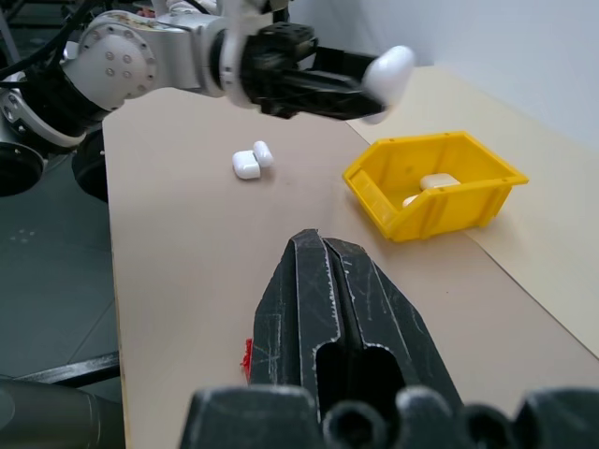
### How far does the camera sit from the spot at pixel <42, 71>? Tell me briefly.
Seen from the camera, the spot at pixel <42, 71> lies at a depth of 28.4 cm.

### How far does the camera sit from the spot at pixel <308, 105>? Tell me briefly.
Seen from the camera, the spot at pixel <308, 105> lies at a depth of 26.2 cm.

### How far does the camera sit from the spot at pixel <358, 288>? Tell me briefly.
Seen from the camera, the spot at pixel <358, 288> lies at a depth of 6.8 cm.

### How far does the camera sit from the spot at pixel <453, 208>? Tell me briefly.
Seen from the camera, the spot at pixel <453, 208> lies at a depth of 41.1 cm.

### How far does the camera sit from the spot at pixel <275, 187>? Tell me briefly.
Seen from the camera, the spot at pixel <275, 187> lies at a depth of 48.2 cm.

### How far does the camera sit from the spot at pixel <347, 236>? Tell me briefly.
Seen from the camera, the spot at pixel <347, 236> lies at a depth of 41.7 cm.

